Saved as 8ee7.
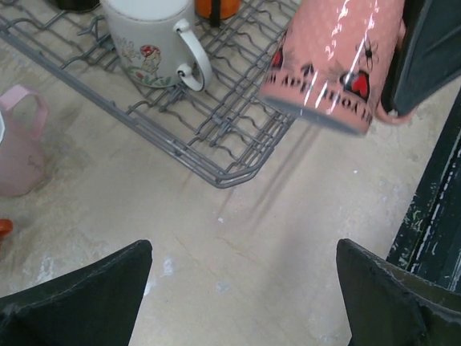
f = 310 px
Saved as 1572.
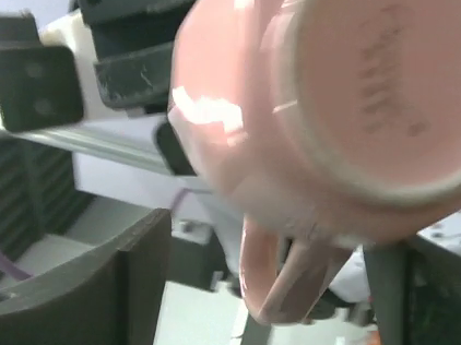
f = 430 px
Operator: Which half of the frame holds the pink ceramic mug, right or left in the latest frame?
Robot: right
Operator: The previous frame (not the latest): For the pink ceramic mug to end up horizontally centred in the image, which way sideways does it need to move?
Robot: right
